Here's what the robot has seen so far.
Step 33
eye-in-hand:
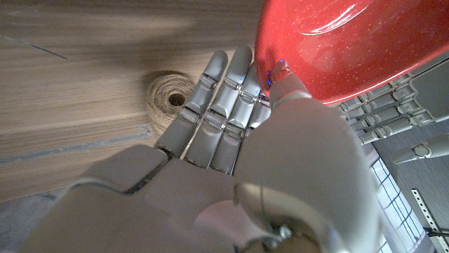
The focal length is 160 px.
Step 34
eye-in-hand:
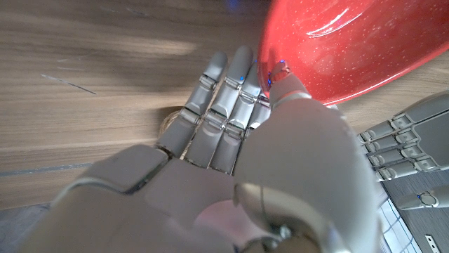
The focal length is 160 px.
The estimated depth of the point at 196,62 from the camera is 154 mm.
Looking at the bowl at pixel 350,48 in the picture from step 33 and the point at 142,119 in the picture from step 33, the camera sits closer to the bowl at pixel 350,48 in the picture from step 33.
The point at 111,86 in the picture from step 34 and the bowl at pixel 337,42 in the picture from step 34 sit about 219 mm from each other.
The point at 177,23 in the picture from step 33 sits 143 mm from the camera.
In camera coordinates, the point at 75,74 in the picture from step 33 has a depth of 159 mm.
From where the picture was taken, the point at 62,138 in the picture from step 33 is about 245 mm away.
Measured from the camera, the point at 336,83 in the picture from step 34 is 147 mm away.
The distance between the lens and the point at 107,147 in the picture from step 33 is 310 mm.
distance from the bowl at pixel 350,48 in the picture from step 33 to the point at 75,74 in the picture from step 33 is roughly 266 mm
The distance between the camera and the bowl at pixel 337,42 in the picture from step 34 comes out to 140 mm.
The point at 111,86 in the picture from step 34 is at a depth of 158 mm.
